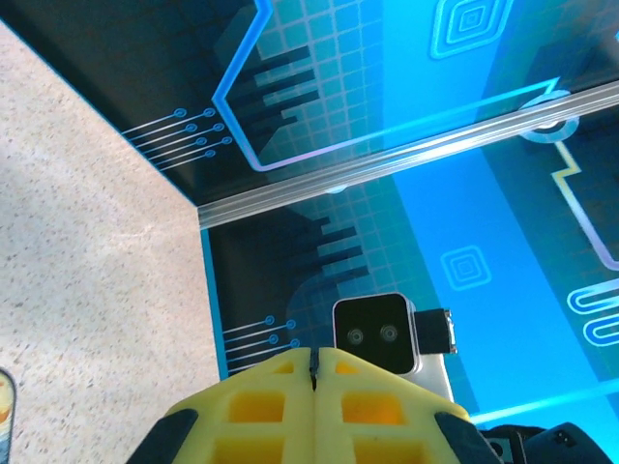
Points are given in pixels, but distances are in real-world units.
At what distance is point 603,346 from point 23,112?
33.66 inches

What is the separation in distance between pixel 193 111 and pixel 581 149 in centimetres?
73.5

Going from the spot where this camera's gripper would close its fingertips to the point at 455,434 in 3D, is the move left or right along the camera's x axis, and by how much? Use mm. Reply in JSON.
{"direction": "right", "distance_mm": 21}

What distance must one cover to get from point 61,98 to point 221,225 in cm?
43.3

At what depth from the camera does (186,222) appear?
69.5cm

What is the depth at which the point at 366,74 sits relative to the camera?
23.32 inches

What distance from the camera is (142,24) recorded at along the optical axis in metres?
0.436

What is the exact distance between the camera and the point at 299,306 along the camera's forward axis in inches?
28.83

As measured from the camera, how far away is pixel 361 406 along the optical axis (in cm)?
7.1

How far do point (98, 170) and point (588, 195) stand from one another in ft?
2.702

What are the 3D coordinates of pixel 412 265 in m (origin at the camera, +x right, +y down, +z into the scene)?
(0.197, 0.065, 0.721)

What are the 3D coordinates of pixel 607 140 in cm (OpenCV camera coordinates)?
(58.8, -17.9, 73.4)

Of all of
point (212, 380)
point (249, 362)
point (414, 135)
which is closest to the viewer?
point (212, 380)

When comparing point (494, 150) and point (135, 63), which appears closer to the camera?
point (135, 63)

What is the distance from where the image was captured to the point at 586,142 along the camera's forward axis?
740 mm

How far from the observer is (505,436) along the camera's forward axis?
16.3 centimetres

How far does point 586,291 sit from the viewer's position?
25.33 inches

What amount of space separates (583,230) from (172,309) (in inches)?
28.47

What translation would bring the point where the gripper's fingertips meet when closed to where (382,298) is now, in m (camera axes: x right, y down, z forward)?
(0.038, 0.002, 0.110)

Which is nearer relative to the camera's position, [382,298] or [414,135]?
[382,298]

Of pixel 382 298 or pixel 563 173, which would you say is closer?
pixel 382 298

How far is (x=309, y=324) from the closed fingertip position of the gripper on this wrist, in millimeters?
639

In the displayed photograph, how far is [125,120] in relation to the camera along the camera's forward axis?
1.819 feet

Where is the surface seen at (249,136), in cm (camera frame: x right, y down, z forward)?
(-10.5, -16.5, 65.6)

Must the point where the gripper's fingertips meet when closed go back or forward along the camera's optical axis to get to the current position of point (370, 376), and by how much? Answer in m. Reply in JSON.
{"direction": "back", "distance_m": 0.019}

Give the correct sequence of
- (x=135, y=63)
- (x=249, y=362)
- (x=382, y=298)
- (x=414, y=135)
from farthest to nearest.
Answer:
(x=414, y=135) > (x=249, y=362) > (x=135, y=63) > (x=382, y=298)

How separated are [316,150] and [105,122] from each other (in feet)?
1.210
